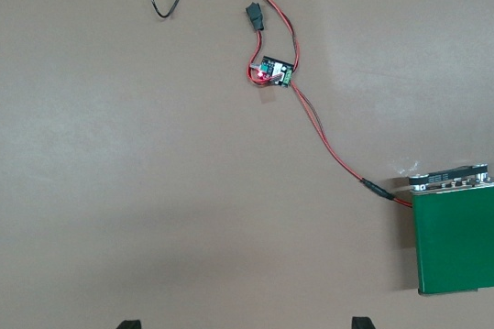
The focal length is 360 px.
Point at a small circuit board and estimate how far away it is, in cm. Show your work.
Position in the image: (275, 69)
Edges: (259, 66), (291, 76)
Span in the image = √((291 - 259)² + (76 - 66)²) = 34 px
Real span ≈ 5.0 cm
Depth = focal length × real span / span in the image = 360 × 5.0 / 34 = 52.9 cm
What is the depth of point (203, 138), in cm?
56.8
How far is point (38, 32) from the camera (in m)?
0.553
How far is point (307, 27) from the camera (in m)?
0.534
